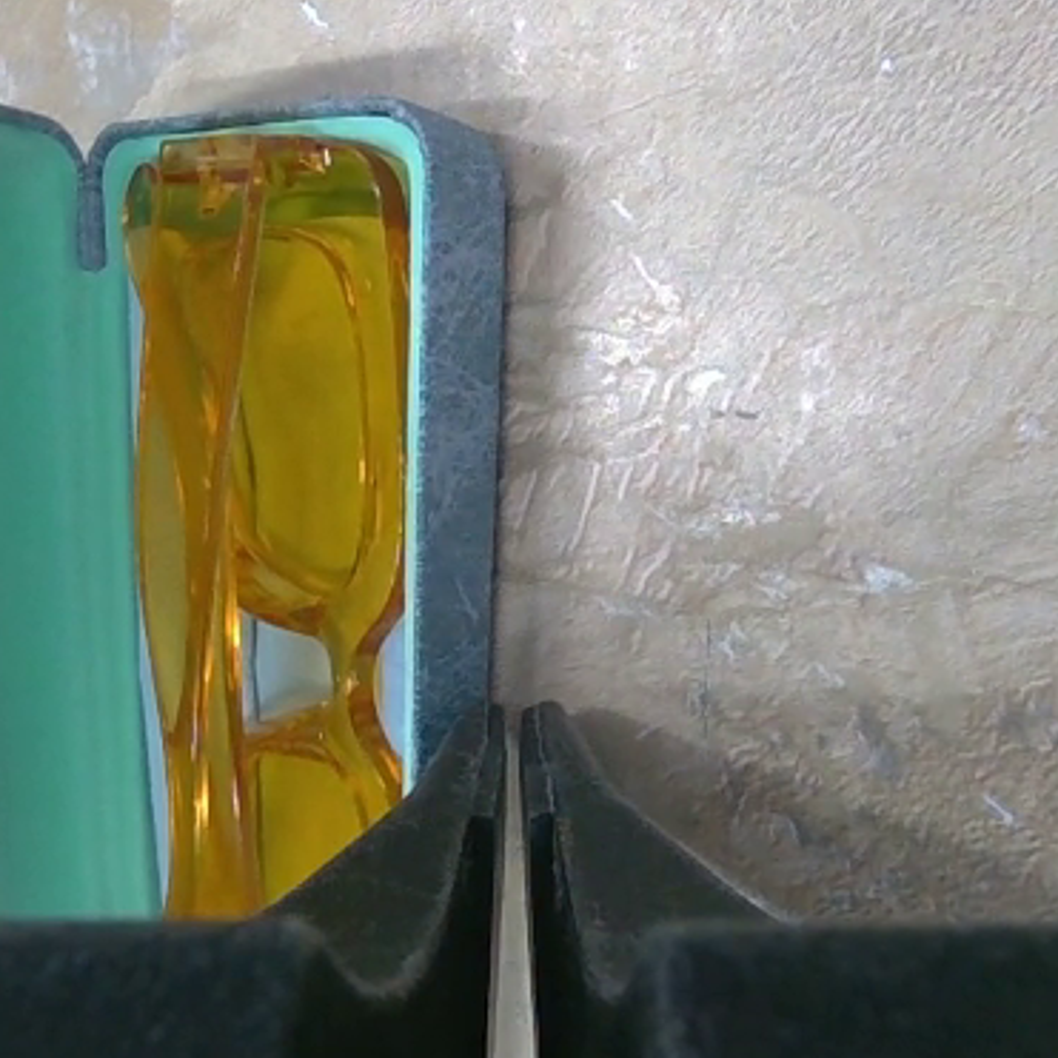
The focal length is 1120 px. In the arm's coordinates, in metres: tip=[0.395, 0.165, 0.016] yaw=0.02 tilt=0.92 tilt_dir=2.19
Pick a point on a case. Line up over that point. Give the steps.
Case: pixel (466, 335)
Spot straight below the gripper: (536, 716)
Error right in the image ≈ 0.000 m
Error up in the image ≈ 0.051 m
Image right, in the arm's axes = (cos(yaw), sin(yaw)) = (cos(0.02), sin(0.02)) = (1.000, 0.020)
Image up, in the arm's axes = (-sin(yaw), cos(yaw)) = (-0.020, 1.000)
Move = error right × image right + error up × image up = 0.000 × (1.000, 0.020) + 0.051 × (-0.020, 1.000) = (-0.001, 0.051) m
Goal = tip + move = (0.395, 0.165) + (-0.001, 0.051) = (0.394, 0.216) m
Length of the move = √((-0.001)² + 0.051²) = 0.051 m
Lined up before moving (within 0.02 m)? 0.051 ≥ 0.02, so no
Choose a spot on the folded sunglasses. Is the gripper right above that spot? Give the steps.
Folded sunglasses: pixel (278, 506)
Spot straight below the gripper: (536, 716)
Error right in the image ≈ -0.032 m
Error up in the image ≈ 0.029 m
Image right, in the arm's axes = (cos(yaw), sin(yaw)) = (cos(0.02), sin(0.02)) = (1.000, 0.020)
Image up, in the arm's axes = (-sin(yaw), cos(yaw)) = (-0.020, 1.000)
Move = error right × image right + error up × image up = -0.032 × (1.000, 0.020) + 0.029 × (-0.020, 1.000) = (-0.033, 0.028) m
Goal = tip + move = (0.395, 0.165) + (-0.033, 0.028) = (0.362, 0.193) m
Length of the move = √((-0.033)² + 0.028²) = 0.043 m
Lined up (within 0.02 m)? 0.043 ≥ 0.02, so no
